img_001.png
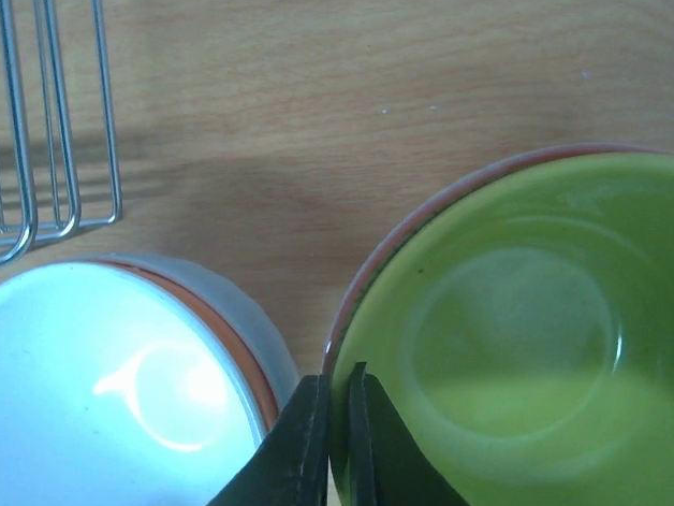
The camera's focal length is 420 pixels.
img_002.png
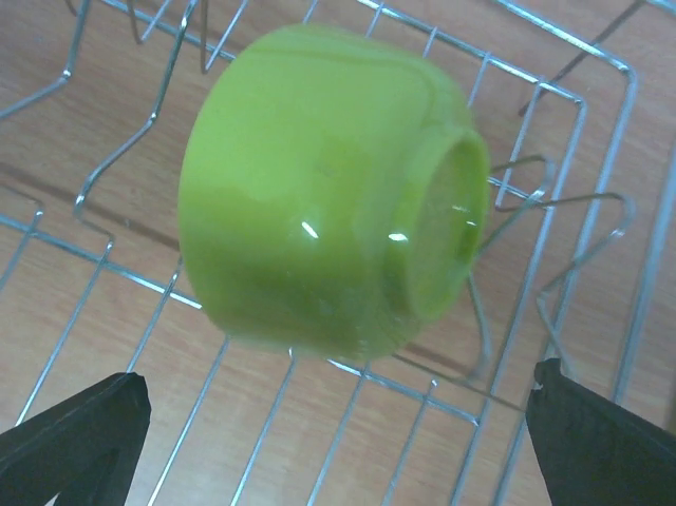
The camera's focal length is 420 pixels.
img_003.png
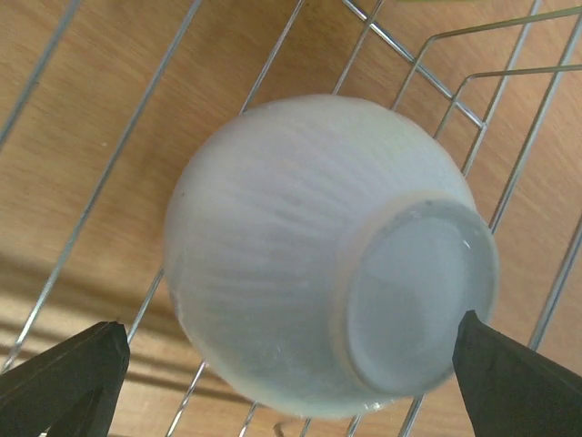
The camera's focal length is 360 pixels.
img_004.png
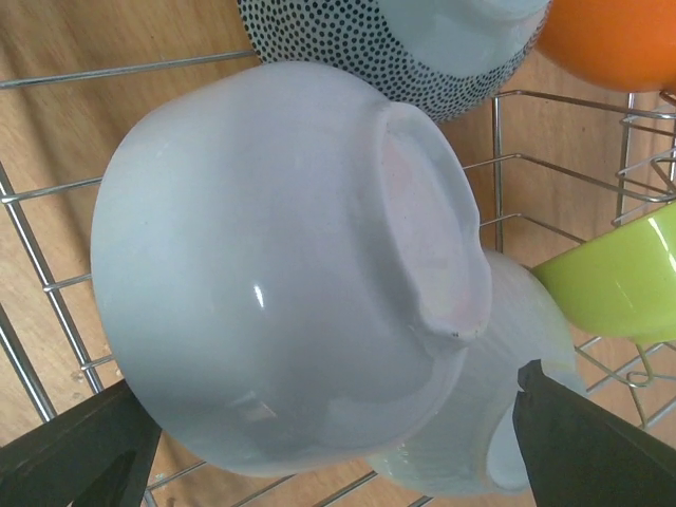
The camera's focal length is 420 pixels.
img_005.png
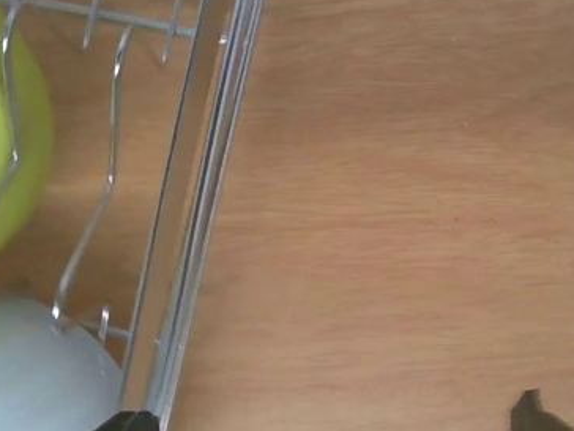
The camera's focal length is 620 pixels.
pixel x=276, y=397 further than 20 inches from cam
no
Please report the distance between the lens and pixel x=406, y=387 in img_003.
approx. 3.6 inches
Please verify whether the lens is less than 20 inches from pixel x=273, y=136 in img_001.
yes
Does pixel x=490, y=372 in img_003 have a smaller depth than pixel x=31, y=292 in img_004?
yes
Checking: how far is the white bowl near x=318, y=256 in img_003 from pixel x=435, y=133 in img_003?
approx. 5.8 inches
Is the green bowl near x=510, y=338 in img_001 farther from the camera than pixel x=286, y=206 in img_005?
no
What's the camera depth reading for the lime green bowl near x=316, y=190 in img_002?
approx. 3.8 inches
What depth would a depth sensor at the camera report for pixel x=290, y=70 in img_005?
approx. 9.5 inches
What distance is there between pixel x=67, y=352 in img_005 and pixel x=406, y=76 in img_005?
approx. 6.0 inches
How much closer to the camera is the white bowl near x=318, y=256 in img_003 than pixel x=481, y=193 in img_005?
5.7 inches
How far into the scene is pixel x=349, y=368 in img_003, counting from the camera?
approx. 3.4 inches
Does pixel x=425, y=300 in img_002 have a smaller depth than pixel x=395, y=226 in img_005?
yes
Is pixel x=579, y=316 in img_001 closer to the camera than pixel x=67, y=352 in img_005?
yes
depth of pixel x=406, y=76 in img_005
approx. 9.3 inches
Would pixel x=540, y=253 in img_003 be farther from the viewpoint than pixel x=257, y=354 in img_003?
yes
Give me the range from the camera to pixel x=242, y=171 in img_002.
approx. 4.0 inches
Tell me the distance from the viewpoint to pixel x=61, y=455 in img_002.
approx. 2.6 inches
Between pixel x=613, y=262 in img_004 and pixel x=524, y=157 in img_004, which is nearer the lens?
pixel x=613, y=262 in img_004
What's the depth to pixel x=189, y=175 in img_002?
approx. 4.1 inches
